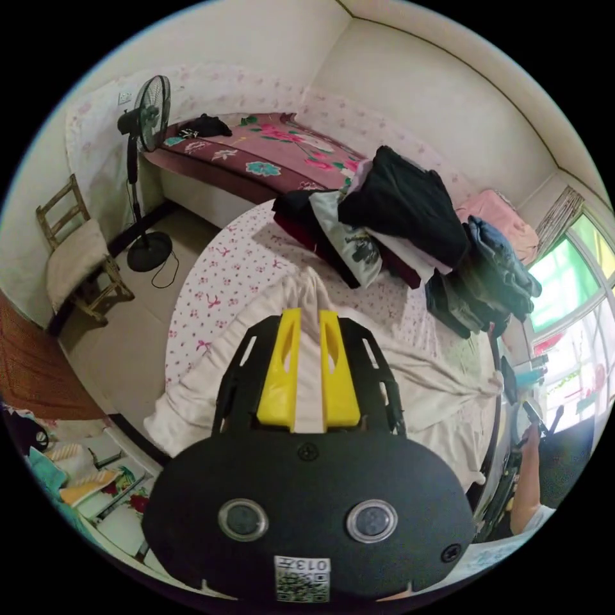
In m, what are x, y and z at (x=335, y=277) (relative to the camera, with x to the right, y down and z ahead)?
(0.052, -0.074, 0.375)

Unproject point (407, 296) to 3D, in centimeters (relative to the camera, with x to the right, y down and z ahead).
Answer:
(26.3, -4.4, 44.6)

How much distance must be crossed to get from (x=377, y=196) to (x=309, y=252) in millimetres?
190

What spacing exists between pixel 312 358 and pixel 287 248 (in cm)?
22.7

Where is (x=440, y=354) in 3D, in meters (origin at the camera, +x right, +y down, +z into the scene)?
(0.350, 0.113, 0.404)

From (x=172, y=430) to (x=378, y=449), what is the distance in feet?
0.862

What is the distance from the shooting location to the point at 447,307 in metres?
0.438

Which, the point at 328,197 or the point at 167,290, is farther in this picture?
the point at 167,290

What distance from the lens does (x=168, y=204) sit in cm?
93.8

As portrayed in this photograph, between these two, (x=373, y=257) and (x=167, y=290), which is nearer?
(x=373, y=257)

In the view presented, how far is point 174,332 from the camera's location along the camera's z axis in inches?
8.71

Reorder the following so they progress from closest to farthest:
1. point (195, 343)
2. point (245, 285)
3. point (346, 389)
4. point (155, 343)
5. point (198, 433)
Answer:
point (346, 389), point (198, 433), point (195, 343), point (245, 285), point (155, 343)

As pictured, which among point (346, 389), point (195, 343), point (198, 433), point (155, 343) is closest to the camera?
point (346, 389)

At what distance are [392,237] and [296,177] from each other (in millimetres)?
568

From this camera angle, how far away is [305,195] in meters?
0.306

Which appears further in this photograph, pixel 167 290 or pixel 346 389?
pixel 167 290

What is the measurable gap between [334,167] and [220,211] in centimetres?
70.2

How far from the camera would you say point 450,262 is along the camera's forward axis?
0.841 feet

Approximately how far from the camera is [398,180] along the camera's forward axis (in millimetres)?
249

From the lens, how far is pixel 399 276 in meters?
0.456

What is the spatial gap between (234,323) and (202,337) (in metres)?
0.054

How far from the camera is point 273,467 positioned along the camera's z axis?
41 mm

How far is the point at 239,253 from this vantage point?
1.044 feet
